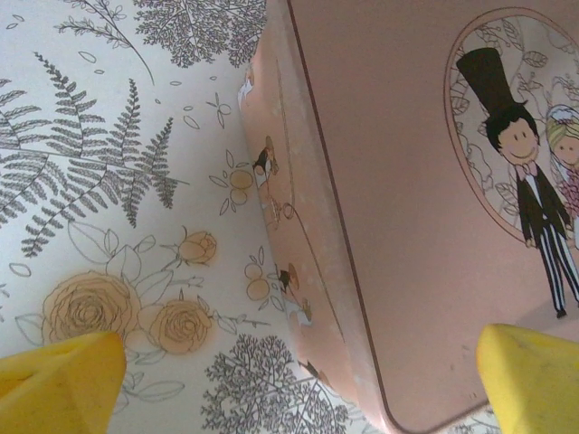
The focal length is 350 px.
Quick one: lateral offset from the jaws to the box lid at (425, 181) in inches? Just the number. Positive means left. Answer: -1.9
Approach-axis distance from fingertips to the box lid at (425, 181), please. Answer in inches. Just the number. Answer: 2.2
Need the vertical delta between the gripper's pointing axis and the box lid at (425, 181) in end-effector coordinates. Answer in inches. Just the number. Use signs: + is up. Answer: 1.0
